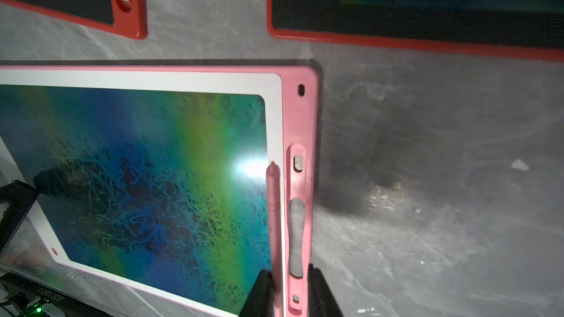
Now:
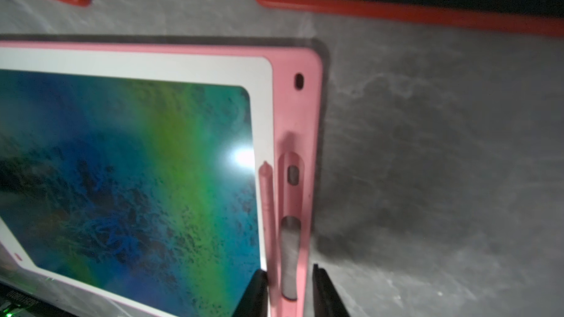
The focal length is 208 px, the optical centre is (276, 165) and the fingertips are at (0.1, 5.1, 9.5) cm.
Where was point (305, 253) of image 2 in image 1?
[309, 232]
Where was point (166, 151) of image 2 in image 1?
[197, 147]
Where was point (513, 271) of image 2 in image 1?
[477, 238]
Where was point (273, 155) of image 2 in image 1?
[282, 147]
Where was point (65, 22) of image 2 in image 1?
[124, 50]
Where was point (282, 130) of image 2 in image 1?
[288, 127]
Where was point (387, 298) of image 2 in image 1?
[379, 269]
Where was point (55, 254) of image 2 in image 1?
[89, 247]
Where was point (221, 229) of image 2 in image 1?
[239, 213]
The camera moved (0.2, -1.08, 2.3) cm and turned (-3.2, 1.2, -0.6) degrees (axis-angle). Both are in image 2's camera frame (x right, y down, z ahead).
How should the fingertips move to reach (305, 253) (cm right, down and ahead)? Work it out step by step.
Same point in image 1: (309, 232)
Lens distortion: small
Without the rotation = (309, 232) rotated by (3.2, -1.2, 0.6) degrees = (303, 220)
Shift in y = 220 - 253 = -33 px
Pixels from centre = 220 - 165 = 55 px
Depth = (focal length * move down - pixels from centre * move ahead) / shift = (208 * (-1.08) - 55 * 2.3) / (-33) = (-224.64 - 126.5) / (-33) = -351.14 / (-33) = 10.6 cm
Right of the camera ~ 1.5 cm
Down from the camera ~ 4.2 cm
Offset = (right, down, depth) - fingertips = (1.5, 4.2, 10.6) - (0.1, 5.1, 9.5) = (1.4, -0.9, 1.1) cm
Between the fingers? maybe
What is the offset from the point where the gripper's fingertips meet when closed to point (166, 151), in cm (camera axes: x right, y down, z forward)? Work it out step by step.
Same point in image 1: (197, 147)
Lens distortion: small
Without the rotation = (197, 147) rotated by (3.2, -1.2, 0.6) degrees = (192, 134)
Shift in x = 192 - 166 = 26 px
Pixels from centre = 192 - 276 = -84 px
Depth = (focal length * move right - pixels from centre * move ahead) / shift = (208 * 0.2 - (-84) * 2.3) / 26 = (41.6 - (-193.2)) / 26 = 234.8 / 26 = 9.0 cm
Right of the camera = (x - centre x) * depth / focal length = (166 - 276) * 9.0 / 208 = -4.8 cm
Down from the camera = (y - centre y) * depth / focal length = (151 - 165) * 9.0 / 208 = -0.6 cm
Offset = (right, down, depth) - fingertips = (-4.8, -0.6, 9.0) - (0.1, 5.1, 9.5) = (-4.9, -5.7, -0.5) cm
Between the fingers? no
